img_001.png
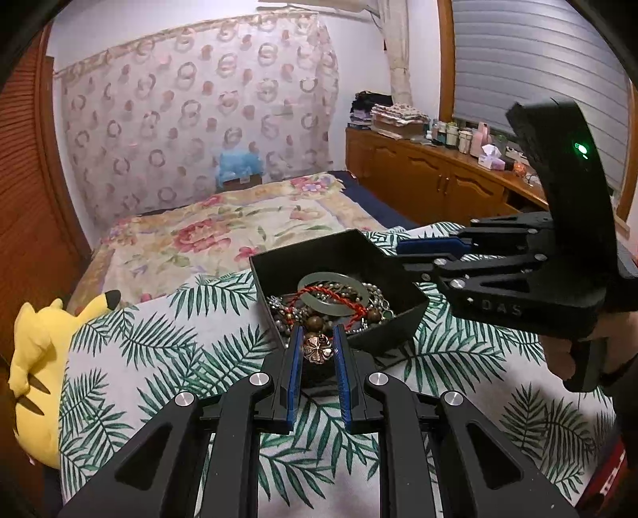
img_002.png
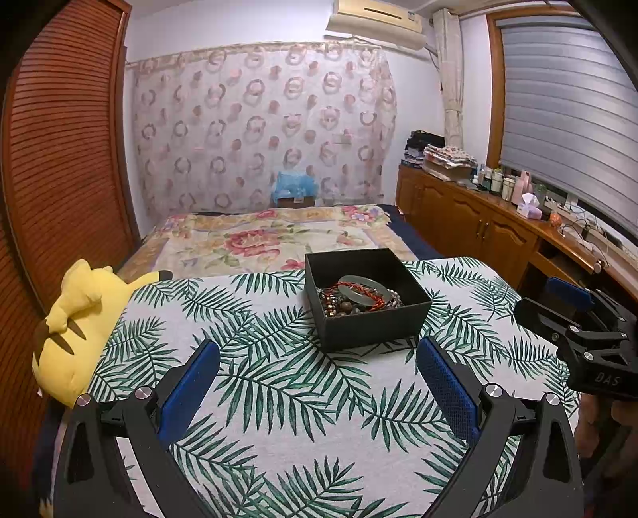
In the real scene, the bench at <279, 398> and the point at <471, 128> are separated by 229.1 centimetres, point to point.
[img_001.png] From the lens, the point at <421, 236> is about 37.1 centimetres away.
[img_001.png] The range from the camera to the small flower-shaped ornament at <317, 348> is 12.8 centimetres.
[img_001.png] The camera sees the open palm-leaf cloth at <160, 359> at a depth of 20.6 centimetres.
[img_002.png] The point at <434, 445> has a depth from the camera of 16.7 centimetres.
